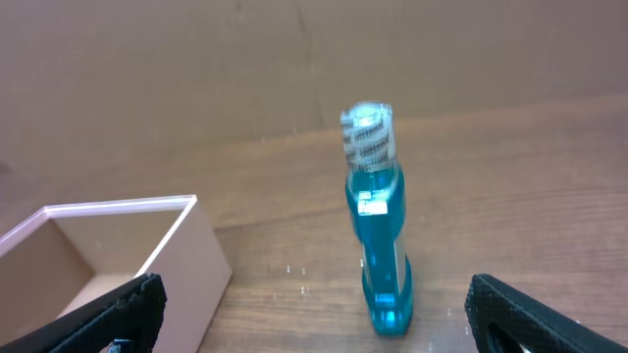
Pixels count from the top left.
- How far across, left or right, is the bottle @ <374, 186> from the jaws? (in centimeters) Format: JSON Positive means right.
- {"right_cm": 3.7}
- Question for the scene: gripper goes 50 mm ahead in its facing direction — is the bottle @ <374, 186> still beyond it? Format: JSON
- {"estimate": true}
